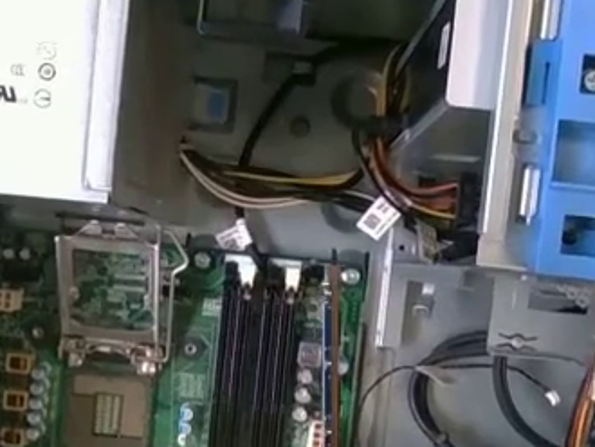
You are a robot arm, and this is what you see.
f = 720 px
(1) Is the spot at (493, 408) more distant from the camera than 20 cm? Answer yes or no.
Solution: Yes.
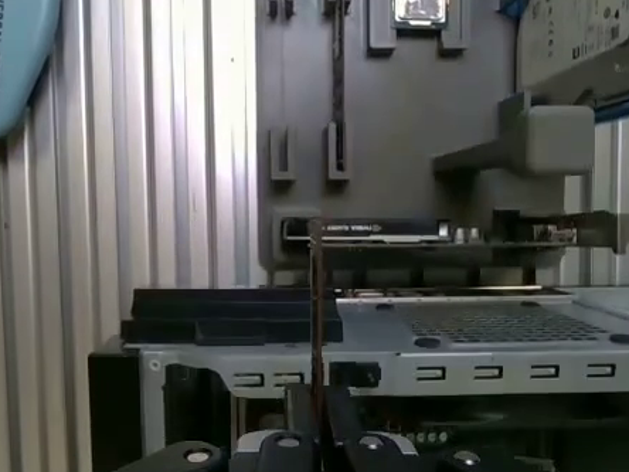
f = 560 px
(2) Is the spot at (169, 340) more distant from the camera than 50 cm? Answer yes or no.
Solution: No.
